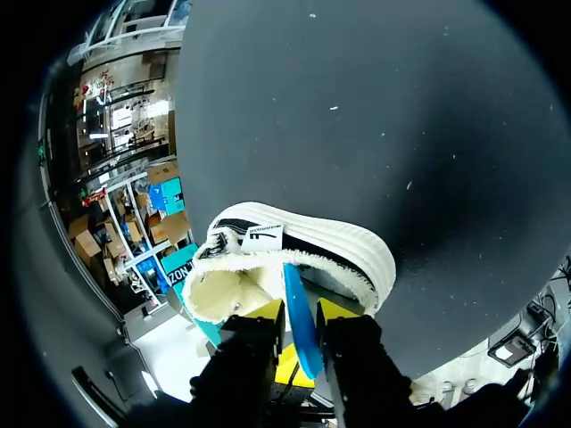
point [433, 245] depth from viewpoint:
10.6 cm
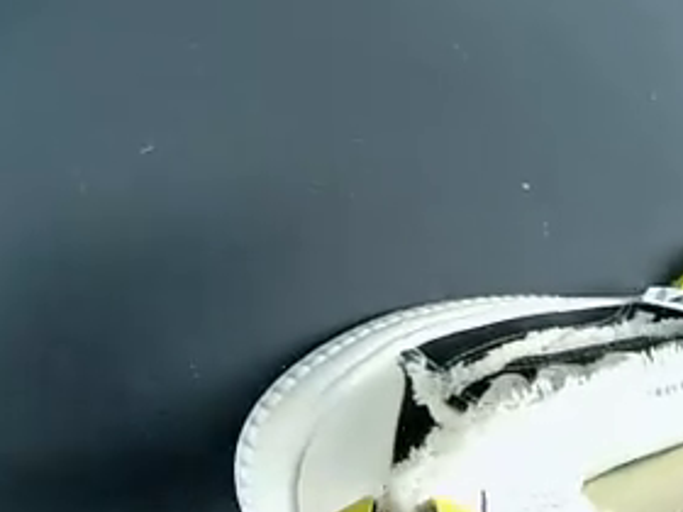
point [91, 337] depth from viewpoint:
17.8 cm
